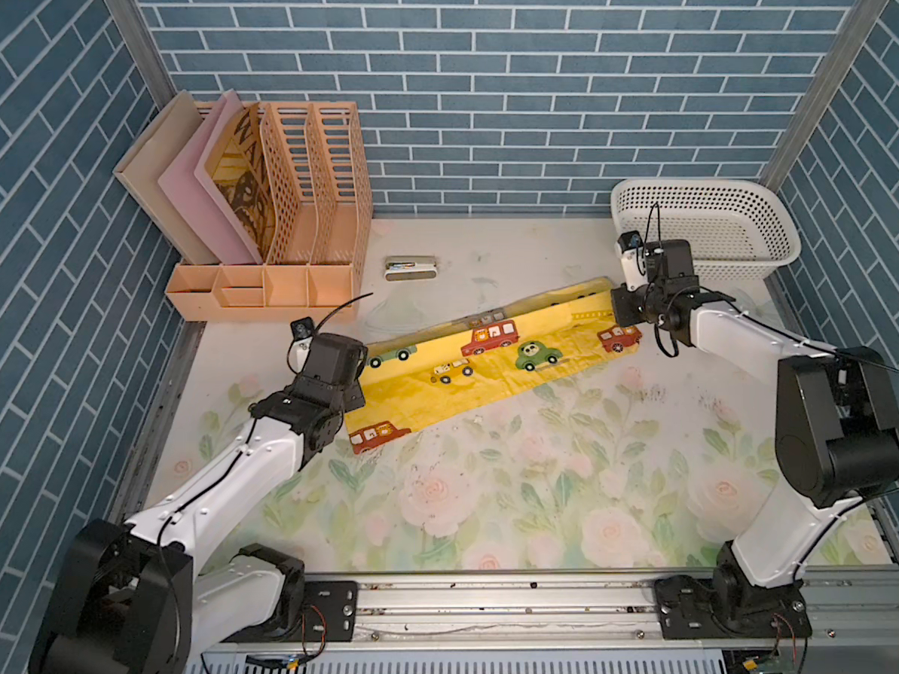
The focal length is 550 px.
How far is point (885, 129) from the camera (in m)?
0.879
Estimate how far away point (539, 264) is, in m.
1.153
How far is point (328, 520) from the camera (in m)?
0.827
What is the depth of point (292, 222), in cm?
118.4
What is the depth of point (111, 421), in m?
0.876
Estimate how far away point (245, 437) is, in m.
0.564
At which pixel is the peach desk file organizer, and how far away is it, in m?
(307, 266), 1.023 m
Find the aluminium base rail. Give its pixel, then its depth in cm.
(812, 609), 76.6 cm
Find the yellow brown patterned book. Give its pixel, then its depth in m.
(243, 166), 1.023 m
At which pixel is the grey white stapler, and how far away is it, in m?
(395, 268), 1.112 m
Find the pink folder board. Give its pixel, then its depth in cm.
(181, 182), 90.5 cm
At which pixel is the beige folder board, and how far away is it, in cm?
(145, 166), 90.2 cm
